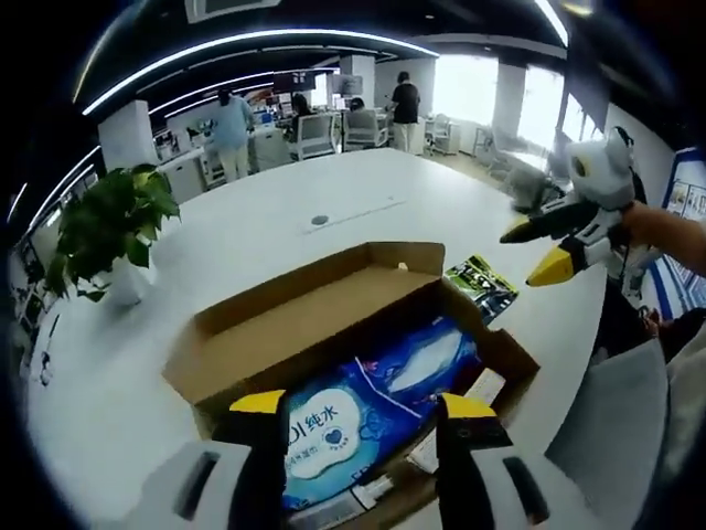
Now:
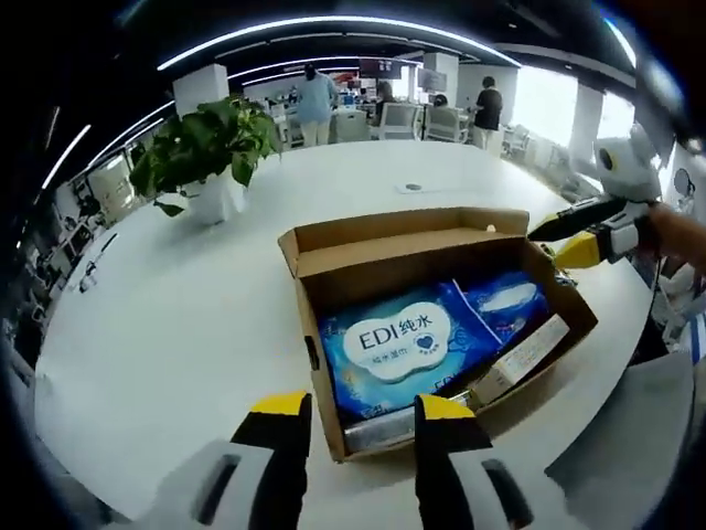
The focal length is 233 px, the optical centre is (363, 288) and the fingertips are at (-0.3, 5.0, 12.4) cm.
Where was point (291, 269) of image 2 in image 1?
[186, 398]
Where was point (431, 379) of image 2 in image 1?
[348, 471]
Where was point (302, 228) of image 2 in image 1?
[200, 314]
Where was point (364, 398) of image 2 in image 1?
[292, 493]
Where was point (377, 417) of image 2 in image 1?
[307, 509]
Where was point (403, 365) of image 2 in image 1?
[317, 463]
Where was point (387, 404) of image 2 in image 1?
[312, 497]
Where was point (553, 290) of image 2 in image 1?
[481, 338]
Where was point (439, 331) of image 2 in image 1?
[347, 422]
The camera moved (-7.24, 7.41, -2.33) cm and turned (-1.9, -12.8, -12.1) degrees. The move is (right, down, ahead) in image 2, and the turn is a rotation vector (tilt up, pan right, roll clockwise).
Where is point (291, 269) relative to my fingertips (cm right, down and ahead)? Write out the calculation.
In image 1: (186, 398)
Lens distortion: too large to triangulate
Depth: about 20.1 cm
Right of the camera: about -6.5 cm
Down from the camera: about -1.6 cm
Offset = (right, down, depth) - fingertips = (-6.5, -1.6, 20.1) - (-0.3, 5.0, 12.4) = (-6.2, -6.6, 7.7) cm
Between the fingers? no
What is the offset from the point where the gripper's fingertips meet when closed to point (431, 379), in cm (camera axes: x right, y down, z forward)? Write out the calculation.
In image 1: (348, 471)
Lens distortion: too large to triangulate
Depth: about 19.4 cm
Right of the camera: about 6.2 cm
Down from the camera: about 8.3 cm
Offset = (right, down, depth) - fingertips = (6.2, 8.3, 19.4) - (-0.3, 5.0, 12.4) = (6.5, 3.3, 7.0) cm
Between the fingers? no
